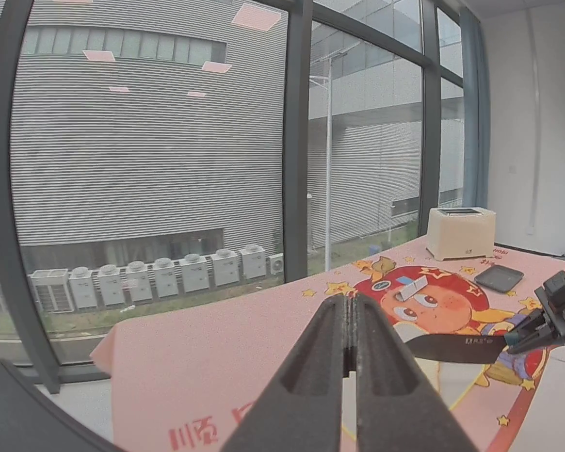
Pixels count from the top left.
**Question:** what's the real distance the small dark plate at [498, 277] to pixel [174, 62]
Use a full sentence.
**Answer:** The distance from the small dark plate at [498, 277] to pixel [174, 62] is 60.9 in.

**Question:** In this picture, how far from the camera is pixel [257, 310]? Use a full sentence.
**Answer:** From the viewpoint of this photo, pixel [257, 310] is 23.4 in away.

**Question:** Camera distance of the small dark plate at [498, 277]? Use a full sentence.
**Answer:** The camera is separated from the small dark plate at [498, 277] by 22.2 in.

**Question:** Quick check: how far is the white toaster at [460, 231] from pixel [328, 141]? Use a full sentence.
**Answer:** The estimated distance from pixel [328, 141] to the white toaster at [460, 231] is 39.3 in.

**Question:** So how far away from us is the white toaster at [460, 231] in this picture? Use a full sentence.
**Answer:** The depth of the white toaster at [460, 231] is 27.8 in.

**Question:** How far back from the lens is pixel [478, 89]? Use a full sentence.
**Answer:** Measured from the camera, pixel [478, 89] is 74.6 in away.

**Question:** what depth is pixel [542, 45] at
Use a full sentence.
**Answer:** Measured from the camera, pixel [542, 45] is 49.5 in away.

